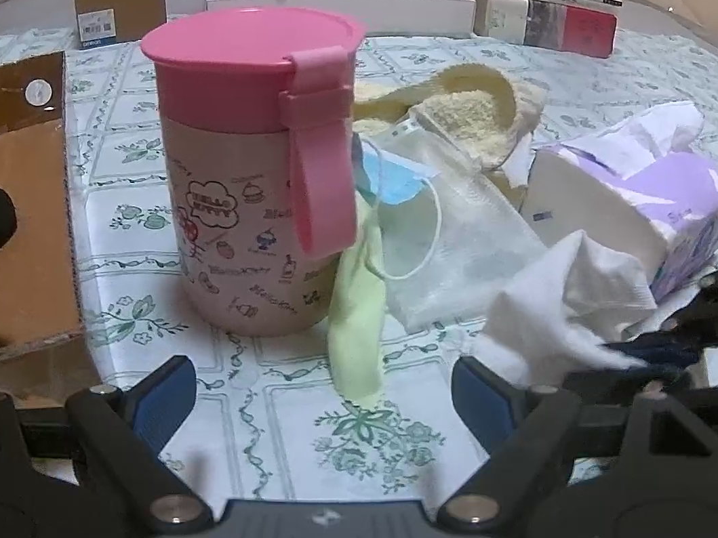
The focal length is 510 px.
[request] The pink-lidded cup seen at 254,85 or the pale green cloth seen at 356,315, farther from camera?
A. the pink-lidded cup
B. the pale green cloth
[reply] B.
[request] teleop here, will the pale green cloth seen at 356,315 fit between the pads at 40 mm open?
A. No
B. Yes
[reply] B.
